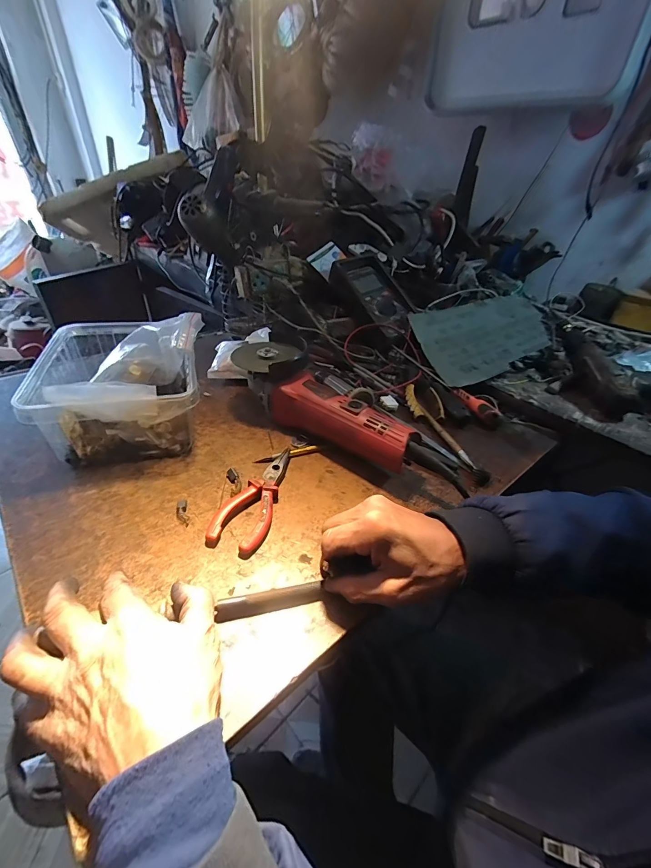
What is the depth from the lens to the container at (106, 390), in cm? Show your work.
Edge pixels: (10, 401), (199, 401)
True span parallel to the image plane ≈ 24.0 cm
Span in the image = 199 - 10 = 189 px
Focal length ≈ 360 px
Distance from the camera = focal length * true span / span in the image = 360 * 24.0 / 189 = 45.7 cm
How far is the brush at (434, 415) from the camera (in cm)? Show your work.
Edge pixels: (413, 382), (480, 486)
True span parallel to the image plane ≈ 18.0 cm
Span in the image = sqrt((480 - 413)^2 + (486 - 382)^2) = 124 px
Distance from the camera = focal length * true span / span in the image = 360 * 18.0 / 124 = 52.3 cm
